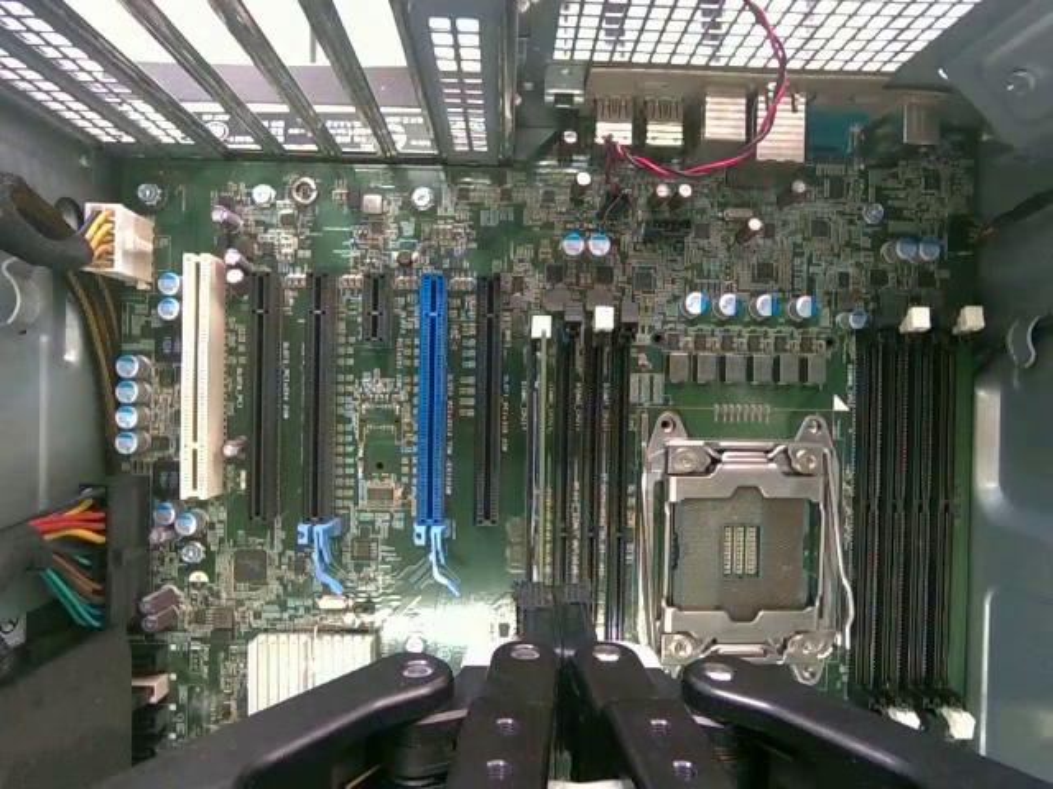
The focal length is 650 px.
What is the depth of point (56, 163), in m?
0.213
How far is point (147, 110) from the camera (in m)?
0.200
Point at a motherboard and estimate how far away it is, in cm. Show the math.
Pixel: (430, 390)
Opposite edges: (127, 453), (969, 420)
Apparent size = sqrt((969 - 127)^2 + (453 - 420)^2) = 843 px
Actual size: about 31.7 cm
Distance = focal length * actual size / apparent size = 650 * 31.7 / 843 = 24.4 cm
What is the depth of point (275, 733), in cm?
8.2
